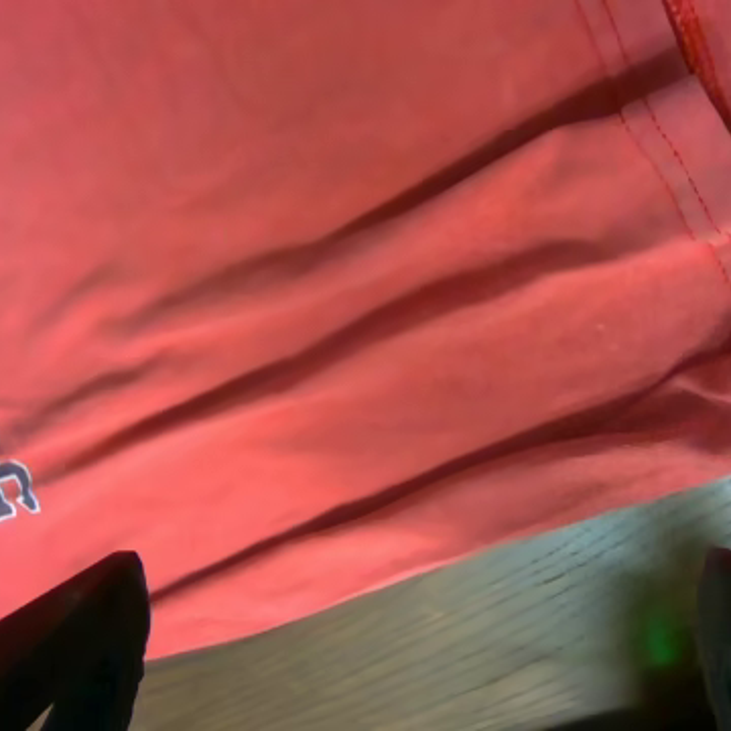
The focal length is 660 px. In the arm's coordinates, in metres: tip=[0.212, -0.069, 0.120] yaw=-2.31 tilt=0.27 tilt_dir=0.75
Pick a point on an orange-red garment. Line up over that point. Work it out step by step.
Orange-red garment: pixel (293, 293)
Where the gripper would land: (528, 314)
Offset right in the picture ≈ -0.084 m
Offset up in the picture ≈ 0.000 m
Picture right, in the arm's axes = (cos(yaw), sin(yaw)) = (cos(-2.31), sin(-2.31)) = (-0.674, -0.739)
Picture up, in the arm's axes = (-sin(yaw), cos(yaw)) = (0.739, -0.674)
Move = offset right * picture right + offset up * picture up = -0.084 * (-0.674, -0.739) + 0.000 * (0.739, -0.674) = (0.057, 0.062) m
Goal = tip + move = (0.212, -0.069) + (0.057, 0.062) = (0.269, -0.007) m
Length of the move = sqrt(0.057^2 + 0.062^2) = 0.084 m
Lined up before moving (within 0.02 m)? 0.084 >= 0.02, so no
